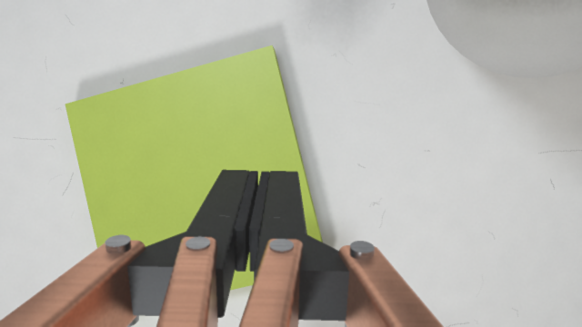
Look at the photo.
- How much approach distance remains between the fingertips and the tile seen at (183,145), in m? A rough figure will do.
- Still 0.04 m.
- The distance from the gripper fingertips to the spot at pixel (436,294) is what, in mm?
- It's 80 mm.
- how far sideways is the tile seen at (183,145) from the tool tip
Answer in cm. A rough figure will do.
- Roughly 3 cm left.
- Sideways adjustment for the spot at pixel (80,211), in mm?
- Best guess: 74 mm left.
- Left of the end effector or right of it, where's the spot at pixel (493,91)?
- Right, judging by the image.
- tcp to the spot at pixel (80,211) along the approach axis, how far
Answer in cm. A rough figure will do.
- I'd say 4 cm.
